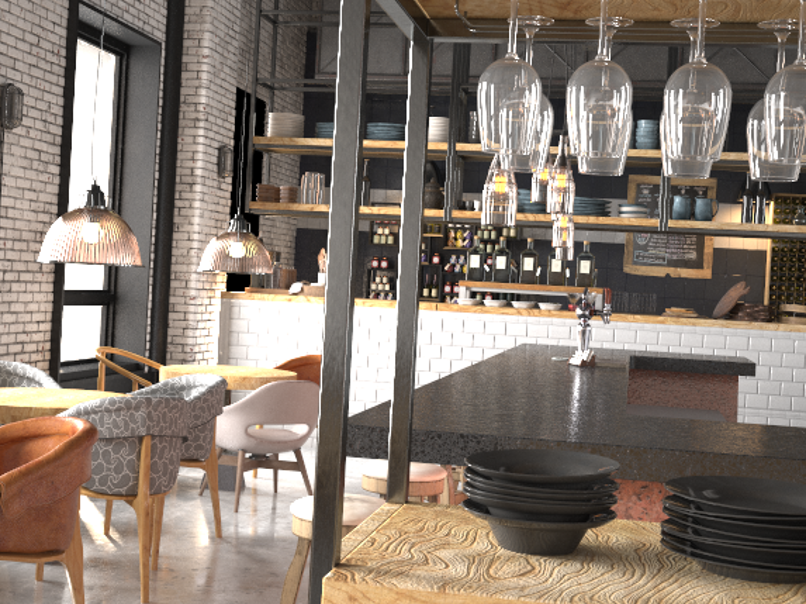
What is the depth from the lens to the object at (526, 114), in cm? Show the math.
Edge pixels: (526, 16), (526, 172)
True size across the view: about 27.7 cm
Size in pixels = 172 - 16 = 156 px
Focal length: about 1250 px
Depth = focal length * true size / size in pixels = 1250 * 27.7 / 156 = 222.0 cm
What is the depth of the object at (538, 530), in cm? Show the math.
Edge pixels: (461, 503), (615, 516)
True size across the view: about 25.7 cm
Size in pixels = sqrt((615 - 461)^2 + (516 - 503)^2) = 155 px
Depth = focal length * true size / size in pixels = 1250 * 25.7 / 155 = 207.3 cm
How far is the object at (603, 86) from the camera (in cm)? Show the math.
Edge pixels: (605, 16), (605, 175)
True size across the view: about 28.0 cm
Size in pixels = 175 - 16 = 159 px
Depth = focal length * true size / size in pixels = 1250 * 28.0 / 159 = 220.1 cm
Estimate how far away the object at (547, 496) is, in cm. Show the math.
Edge pixels: (466, 496), (616, 497)
True size across the view: about 25.0 cm
Size in pixels = sqrt((616 - 466)^2 + (497 - 496)^2) = 150 px
Depth = focal length * true size / size in pixels = 1250 * 25.0 / 150 = 208.3 cm
